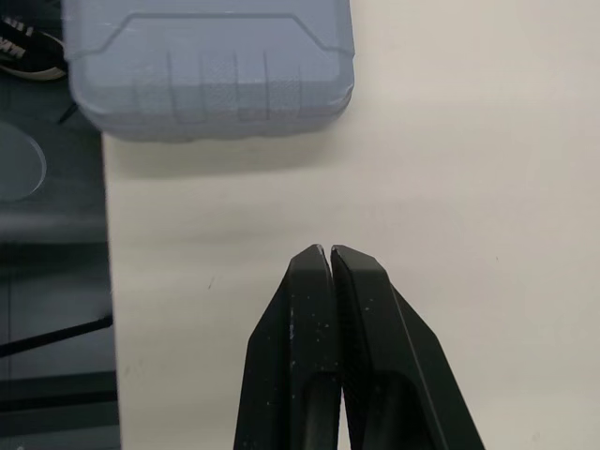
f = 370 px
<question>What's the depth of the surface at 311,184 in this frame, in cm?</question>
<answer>approximately 18.7 centimetres</answer>
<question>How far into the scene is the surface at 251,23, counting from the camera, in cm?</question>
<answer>approximately 14.0 centimetres</answer>
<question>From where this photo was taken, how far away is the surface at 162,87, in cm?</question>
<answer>approximately 13.6 centimetres</answer>
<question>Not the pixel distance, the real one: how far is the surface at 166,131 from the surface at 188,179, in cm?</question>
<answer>approximately 2.7 centimetres</answer>
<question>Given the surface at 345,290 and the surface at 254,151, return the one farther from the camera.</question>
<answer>the surface at 254,151</answer>
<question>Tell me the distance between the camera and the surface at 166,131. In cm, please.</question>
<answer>approximately 16.1 centimetres</answer>
